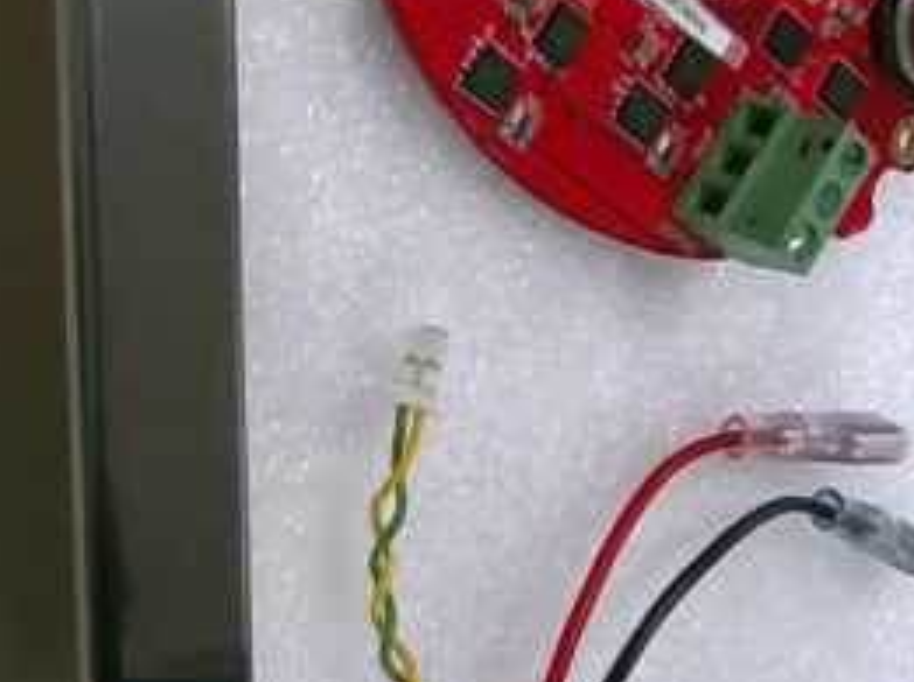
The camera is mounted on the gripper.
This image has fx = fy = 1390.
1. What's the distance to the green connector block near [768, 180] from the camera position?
about 0.141 m
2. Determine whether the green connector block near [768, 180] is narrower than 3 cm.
yep
